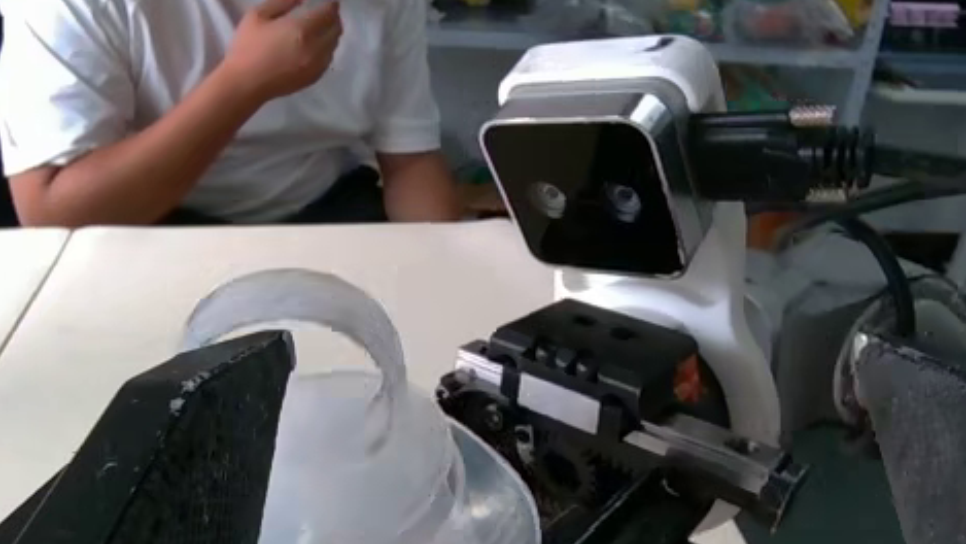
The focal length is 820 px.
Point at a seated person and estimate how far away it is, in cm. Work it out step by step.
Position in the image: (219, 13)
Opposite edges: (5, 17), (425, 11)
Span in the image = sqrt((425 - 5)**2 + (17 - 11)**2) = 420 px
Actual span ~ 45.0 cm
Distance from the camera = focal length * actual span / span in the image = 820 * 45.0 / 420 = 87.9 cm
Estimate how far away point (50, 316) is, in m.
0.496
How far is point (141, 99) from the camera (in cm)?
86.0
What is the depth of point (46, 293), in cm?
51.9
